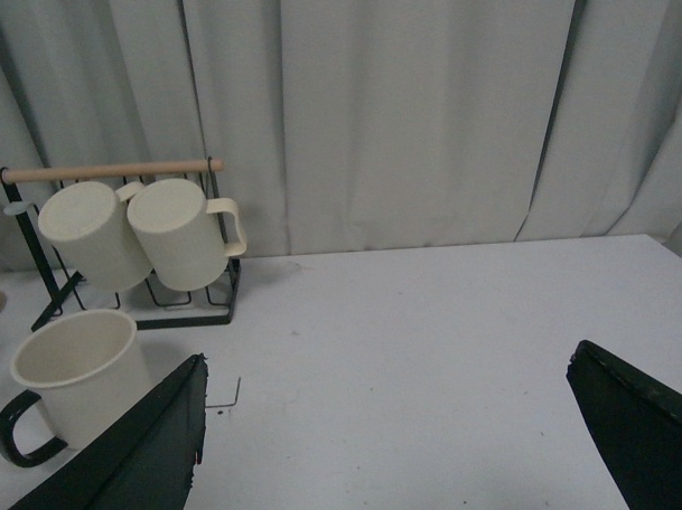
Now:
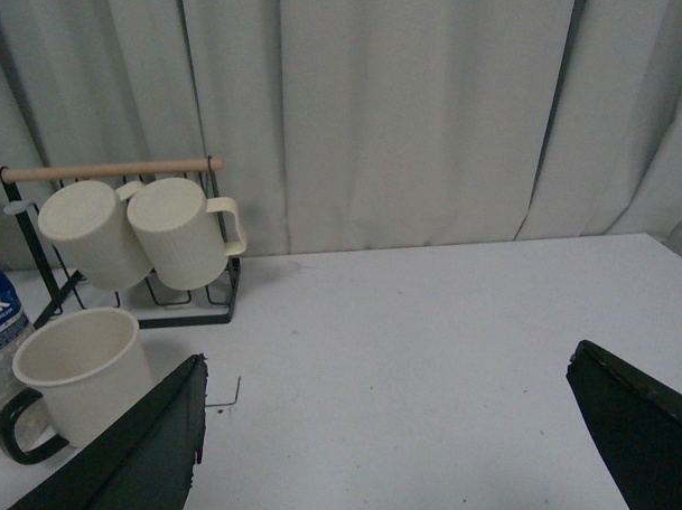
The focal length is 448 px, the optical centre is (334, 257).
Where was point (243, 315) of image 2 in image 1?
[243, 316]
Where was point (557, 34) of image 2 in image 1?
[557, 34]
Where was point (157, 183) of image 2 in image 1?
[157, 184]
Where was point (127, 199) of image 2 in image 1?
[127, 200]
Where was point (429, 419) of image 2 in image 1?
[429, 421]
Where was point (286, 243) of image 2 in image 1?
[286, 244]
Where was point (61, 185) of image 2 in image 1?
[61, 185]
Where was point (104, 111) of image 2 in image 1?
[104, 112]
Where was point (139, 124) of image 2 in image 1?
[139, 125]
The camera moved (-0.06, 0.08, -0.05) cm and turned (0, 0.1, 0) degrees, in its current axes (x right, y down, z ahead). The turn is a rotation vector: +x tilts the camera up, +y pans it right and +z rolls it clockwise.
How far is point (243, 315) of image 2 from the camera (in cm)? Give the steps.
Match in image 1: (243, 316)
Lens distortion: small
Without the rotation = (243, 316) rotated by (0, -0.1, 0) degrees = (242, 316)
Shift in x = 242 - 243 = -1 px, too small to triangulate
Estimated depth ~ 54.1 cm
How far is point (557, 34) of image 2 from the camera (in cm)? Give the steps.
Match in image 1: (557, 34)
Lens distortion: small
Without the rotation = (557, 34) rotated by (0, -0.1, 0) degrees = (556, 34)
Shift in x = 556 - 557 = -1 px, too small to triangulate
Estimated depth ~ 48.7 cm
